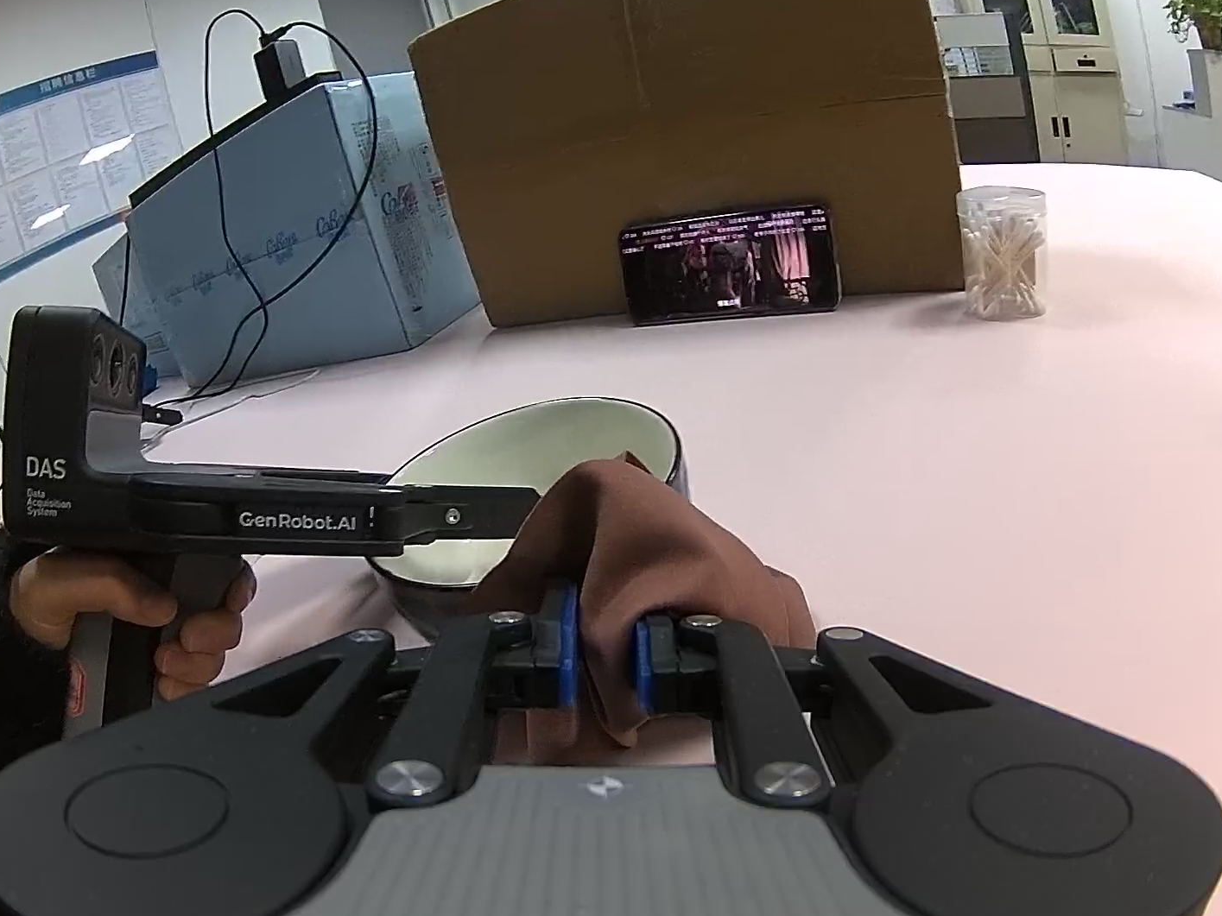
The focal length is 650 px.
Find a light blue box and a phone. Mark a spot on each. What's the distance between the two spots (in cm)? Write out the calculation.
Light blue box: at (394, 280), depth ≈ 58.8 cm
Phone: at (750, 260), depth ≈ 45.2 cm
Difference in the image plane ≈ 31.1 cm
Depth difference = 58.8 - 45.2 = 13.6 cm
Straight-line distance = √(difference in the image plane² + depth difference²) = √(31.1² + 13.6²) = 33.9 cm
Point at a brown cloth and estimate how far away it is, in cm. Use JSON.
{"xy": [610, 529], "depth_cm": 11.5}
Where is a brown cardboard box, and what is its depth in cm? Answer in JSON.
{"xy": [759, 61], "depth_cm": 38.9}
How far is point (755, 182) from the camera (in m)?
0.440
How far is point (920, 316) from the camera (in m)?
0.393
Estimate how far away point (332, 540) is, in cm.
17.7
